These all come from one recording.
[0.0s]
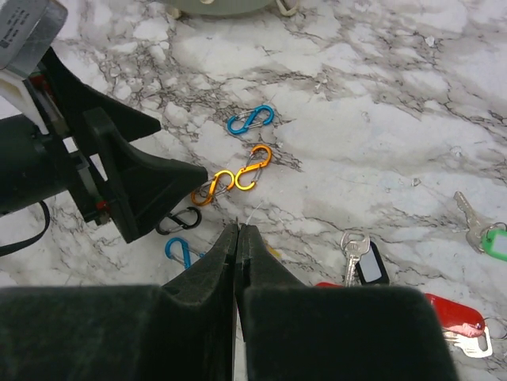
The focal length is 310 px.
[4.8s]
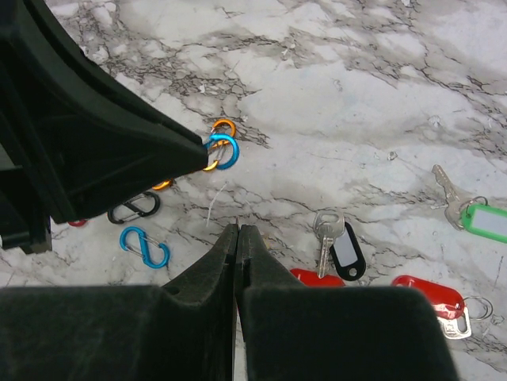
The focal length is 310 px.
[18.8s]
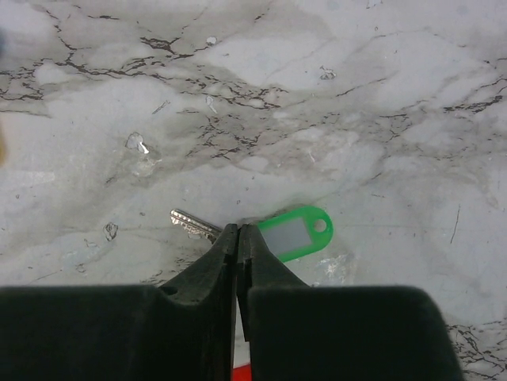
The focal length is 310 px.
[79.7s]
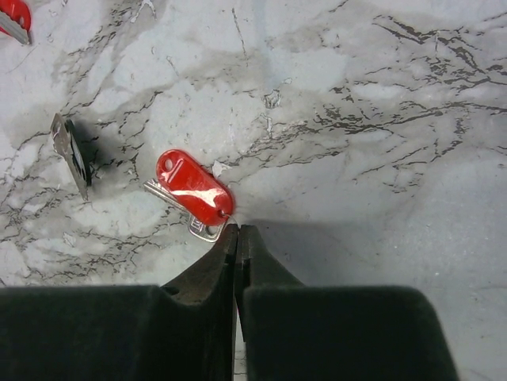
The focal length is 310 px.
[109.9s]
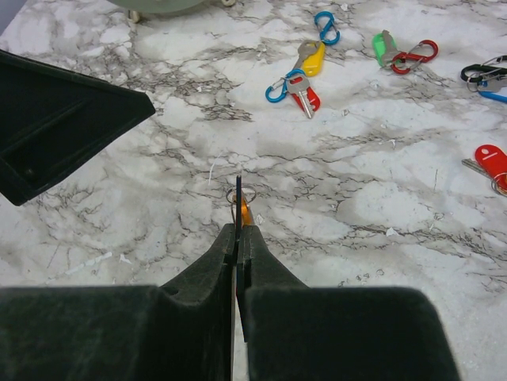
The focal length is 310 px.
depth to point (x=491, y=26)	32.1 centimetres
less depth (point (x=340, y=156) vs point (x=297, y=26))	point (x=340, y=156)
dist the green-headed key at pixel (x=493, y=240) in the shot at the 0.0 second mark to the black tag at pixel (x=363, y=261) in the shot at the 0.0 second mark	10.2 centimetres
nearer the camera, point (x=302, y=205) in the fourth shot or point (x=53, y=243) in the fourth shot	point (x=302, y=205) in the fourth shot
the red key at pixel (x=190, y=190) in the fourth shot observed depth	16.0 centimetres
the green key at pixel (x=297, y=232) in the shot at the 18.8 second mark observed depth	15.7 centimetres
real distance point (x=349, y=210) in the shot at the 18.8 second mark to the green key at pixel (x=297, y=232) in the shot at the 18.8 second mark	2.9 centimetres
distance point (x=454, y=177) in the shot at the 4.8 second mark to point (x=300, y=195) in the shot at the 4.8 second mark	12.0 centimetres
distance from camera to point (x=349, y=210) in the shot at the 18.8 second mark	15.9 centimetres
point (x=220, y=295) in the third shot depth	6.9 centimetres
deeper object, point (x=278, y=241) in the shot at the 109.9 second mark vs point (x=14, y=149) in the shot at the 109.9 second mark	point (x=278, y=241) in the shot at the 109.9 second mark
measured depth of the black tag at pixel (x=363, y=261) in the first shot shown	26.0 centimetres
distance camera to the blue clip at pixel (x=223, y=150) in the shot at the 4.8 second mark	28.2 centimetres
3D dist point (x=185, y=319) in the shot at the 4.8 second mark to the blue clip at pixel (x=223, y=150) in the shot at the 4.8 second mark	24.6 centimetres
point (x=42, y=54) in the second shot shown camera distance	9.8 centimetres
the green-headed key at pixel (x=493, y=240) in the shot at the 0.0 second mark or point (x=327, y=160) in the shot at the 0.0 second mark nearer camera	the green-headed key at pixel (x=493, y=240) in the shot at the 0.0 second mark
